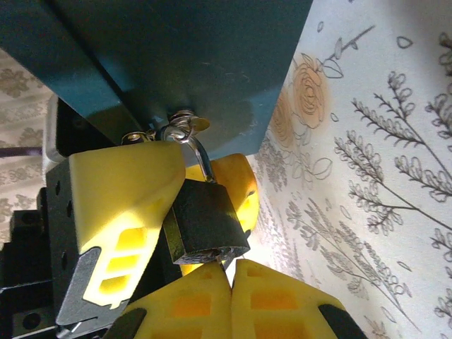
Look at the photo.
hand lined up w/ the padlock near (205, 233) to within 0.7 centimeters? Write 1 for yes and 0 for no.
0
